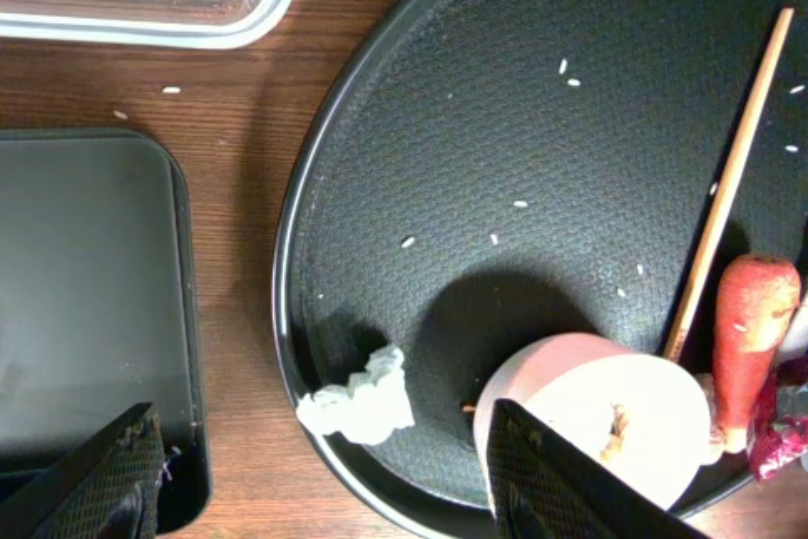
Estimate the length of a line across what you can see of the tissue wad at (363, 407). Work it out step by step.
Real size ≈ 5.0 cm
Endpoints: (317, 436), (405, 381)
Apparent size = √((405 - 317)² + (436 - 381)²) = 104 px
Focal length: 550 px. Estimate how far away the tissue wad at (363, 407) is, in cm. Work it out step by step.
Distance = focal length · real size / apparent size = 550 · 5.0 / 104 = 26.4 cm
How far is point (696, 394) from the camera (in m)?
0.264
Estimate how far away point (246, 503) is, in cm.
30.3
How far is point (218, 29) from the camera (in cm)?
22.3
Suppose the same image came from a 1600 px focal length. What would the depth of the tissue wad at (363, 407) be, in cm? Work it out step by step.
Distance = focal length · real size / apparent size = 1600 · 5.0 / 104 = 76.9 cm
